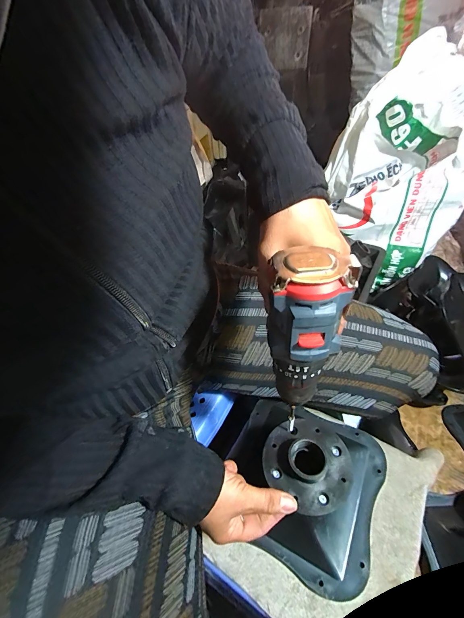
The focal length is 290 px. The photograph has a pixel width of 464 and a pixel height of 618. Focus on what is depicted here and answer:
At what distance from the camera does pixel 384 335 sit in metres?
0.397

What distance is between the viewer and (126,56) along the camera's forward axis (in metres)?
0.161

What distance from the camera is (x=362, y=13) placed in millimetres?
1163

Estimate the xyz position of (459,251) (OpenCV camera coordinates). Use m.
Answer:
(0.841, -0.212, 1.081)

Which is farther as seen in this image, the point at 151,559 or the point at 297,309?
the point at 151,559

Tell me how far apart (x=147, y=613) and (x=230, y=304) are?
0.319 m

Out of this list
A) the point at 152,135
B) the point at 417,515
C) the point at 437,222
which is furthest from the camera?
the point at 437,222

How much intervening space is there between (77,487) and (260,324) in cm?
26.9

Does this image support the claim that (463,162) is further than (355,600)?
Yes

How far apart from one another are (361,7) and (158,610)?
1800 mm

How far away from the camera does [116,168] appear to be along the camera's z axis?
0.181 m

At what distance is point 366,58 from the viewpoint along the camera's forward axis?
122.7cm

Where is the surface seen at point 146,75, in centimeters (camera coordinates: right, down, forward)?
(-5.0, -13.7, 17.1)

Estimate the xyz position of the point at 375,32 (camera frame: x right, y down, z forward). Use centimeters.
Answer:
(56.8, -109.2, 115.2)

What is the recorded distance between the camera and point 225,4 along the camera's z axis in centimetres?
22.9

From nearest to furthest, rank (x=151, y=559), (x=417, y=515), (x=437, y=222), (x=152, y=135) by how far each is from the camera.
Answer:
(x=152, y=135) → (x=151, y=559) → (x=417, y=515) → (x=437, y=222)

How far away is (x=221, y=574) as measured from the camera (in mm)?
328

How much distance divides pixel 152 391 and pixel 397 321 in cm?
34.3

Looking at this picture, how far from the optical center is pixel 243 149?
0.279 meters

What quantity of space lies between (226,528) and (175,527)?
5.0 centimetres

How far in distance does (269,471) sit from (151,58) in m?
0.371

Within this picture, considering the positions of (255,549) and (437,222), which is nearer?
(255,549)

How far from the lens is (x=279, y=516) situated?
310 millimetres
